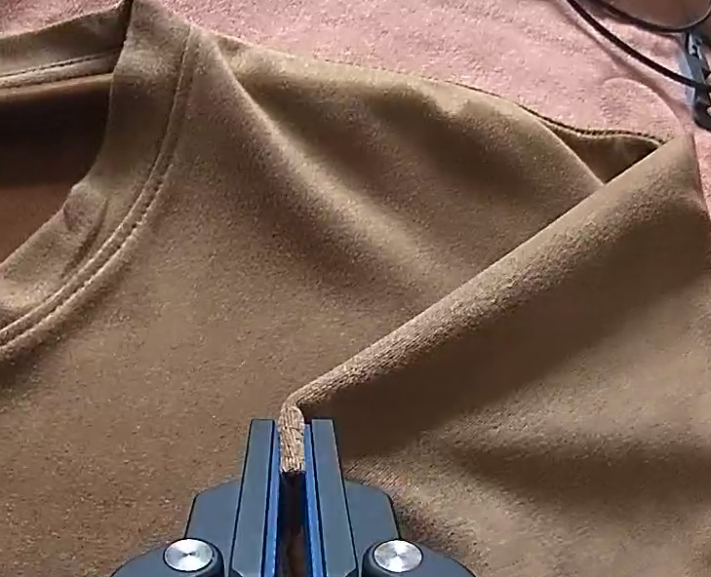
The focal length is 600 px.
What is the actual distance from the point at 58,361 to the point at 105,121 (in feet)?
0.227

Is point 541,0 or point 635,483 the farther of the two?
point 541,0

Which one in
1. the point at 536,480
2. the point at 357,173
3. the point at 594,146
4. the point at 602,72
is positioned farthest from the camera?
the point at 602,72

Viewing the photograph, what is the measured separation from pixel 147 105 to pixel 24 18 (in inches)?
2.65

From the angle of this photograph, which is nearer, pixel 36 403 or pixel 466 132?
pixel 36 403

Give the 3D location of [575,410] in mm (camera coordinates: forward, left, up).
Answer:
(157, -62, -34)

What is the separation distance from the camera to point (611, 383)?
0.164 m

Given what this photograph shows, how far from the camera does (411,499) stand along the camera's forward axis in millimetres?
137

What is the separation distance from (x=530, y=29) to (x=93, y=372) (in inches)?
8.77

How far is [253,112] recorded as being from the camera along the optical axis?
159 millimetres

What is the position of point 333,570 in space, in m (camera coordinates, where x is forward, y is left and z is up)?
(0.079, 0.002, -0.040)

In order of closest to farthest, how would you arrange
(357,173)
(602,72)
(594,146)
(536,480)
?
(536,480) → (357,173) → (594,146) → (602,72)

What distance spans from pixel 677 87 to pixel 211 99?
24.0 centimetres

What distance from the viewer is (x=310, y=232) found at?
16.0 cm

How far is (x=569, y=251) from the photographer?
16.4cm

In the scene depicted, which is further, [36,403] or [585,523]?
[585,523]

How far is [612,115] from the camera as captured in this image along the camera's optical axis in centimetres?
23.5

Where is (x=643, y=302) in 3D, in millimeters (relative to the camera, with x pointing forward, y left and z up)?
(175, -92, -5)

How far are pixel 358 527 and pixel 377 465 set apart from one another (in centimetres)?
4.8

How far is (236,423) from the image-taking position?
13.6 centimetres

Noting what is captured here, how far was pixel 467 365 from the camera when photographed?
150 millimetres

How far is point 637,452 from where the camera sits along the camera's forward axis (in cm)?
15.7

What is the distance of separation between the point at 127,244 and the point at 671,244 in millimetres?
167
